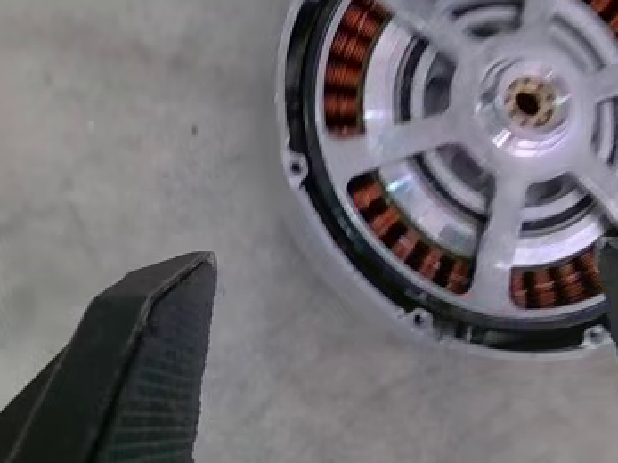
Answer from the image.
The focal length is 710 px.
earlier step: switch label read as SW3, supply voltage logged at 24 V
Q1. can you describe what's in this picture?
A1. a round, spoked silver motor part with wire coils showing through its openings sits on a grey surface, with dark gripper fingers at the edges of the view.

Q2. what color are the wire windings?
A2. copper brown

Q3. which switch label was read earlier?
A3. SW3

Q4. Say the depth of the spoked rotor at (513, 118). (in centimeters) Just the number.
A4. 13.8

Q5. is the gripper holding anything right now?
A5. no, nothing

